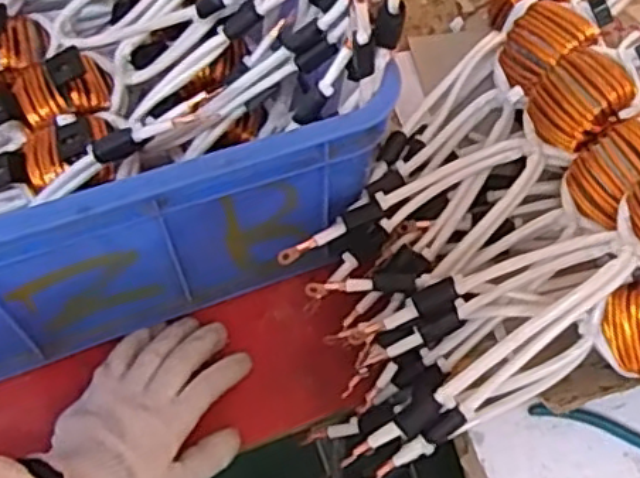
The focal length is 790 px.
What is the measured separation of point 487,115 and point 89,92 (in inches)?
13.55

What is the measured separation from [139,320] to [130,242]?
0.109 m

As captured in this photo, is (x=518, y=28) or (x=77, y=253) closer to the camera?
(x=77, y=253)

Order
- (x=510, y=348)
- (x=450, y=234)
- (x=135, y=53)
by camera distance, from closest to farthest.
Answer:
1. (x=510, y=348)
2. (x=450, y=234)
3. (x=135, y=53)

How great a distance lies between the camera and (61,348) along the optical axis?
662 millimetres

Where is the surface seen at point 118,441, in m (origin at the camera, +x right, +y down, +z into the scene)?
(-0.142, 0.145, 0.591)

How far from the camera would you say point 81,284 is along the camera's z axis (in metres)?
0.615

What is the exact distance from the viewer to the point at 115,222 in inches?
21.19

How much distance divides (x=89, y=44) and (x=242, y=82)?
0.174m

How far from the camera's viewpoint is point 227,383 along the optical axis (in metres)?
0.640

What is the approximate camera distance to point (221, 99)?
62.7 cm

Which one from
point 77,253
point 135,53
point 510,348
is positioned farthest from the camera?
point 135,53

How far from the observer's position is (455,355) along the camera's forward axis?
59.1 cm

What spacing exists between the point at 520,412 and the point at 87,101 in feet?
1.440

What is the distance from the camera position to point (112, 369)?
64.2cm

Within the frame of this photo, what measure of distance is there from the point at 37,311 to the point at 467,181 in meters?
0.341

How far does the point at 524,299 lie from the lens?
22.21 inches

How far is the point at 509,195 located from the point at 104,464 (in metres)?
0.353

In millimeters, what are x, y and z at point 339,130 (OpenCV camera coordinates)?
(14, -73, 531)

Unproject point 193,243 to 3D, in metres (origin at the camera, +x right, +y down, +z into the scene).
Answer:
(-0.097, 0.003, 0.630)

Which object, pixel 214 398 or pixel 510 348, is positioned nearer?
pixel 510 348

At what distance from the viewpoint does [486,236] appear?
0.598 m

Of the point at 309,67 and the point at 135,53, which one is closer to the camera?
the point at 309,67
